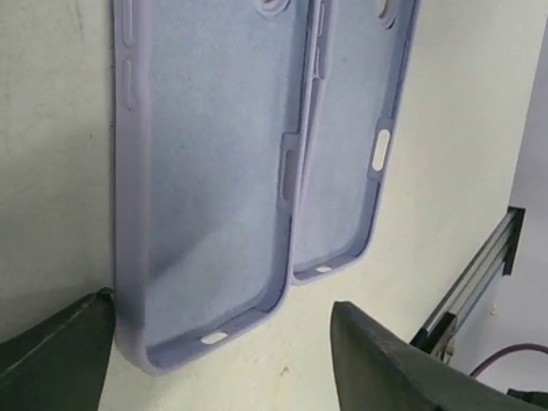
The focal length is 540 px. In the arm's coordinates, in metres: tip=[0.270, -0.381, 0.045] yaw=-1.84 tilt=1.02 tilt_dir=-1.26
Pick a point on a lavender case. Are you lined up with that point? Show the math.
Lavender case: pixel (363, 58)
Spot straight below the gripper: (152, 283)
Gap right in the picture ~ 0.121 m
Gap up in the picture ~ 0.059 m
Picture right, in the arm's axes = (cos(yaw), sin(yaw)) = (cos(-1.84), sin(-1.84)) = (-0.266, -0.964)
Picture up, in the arm's axes = (-sin(yaw), cos(yaw)) = (0.964, -0.266)
Move = gap right * picture right + gap up * picture up = 0.121 * (-0.266, -0.964) + 0.059 * (0.964, -0.266) = (0.025, -0.132) m
Target = tip + move = (0.270, -0.381) + (0.025, -0.132) = (0.295, -0.513) m
Distance to move = sqrt(0.025**2 + (-0.132)**2) = 0.134 m
Lined up (within 0.02 m)? 0.134 >= 0.02, so no
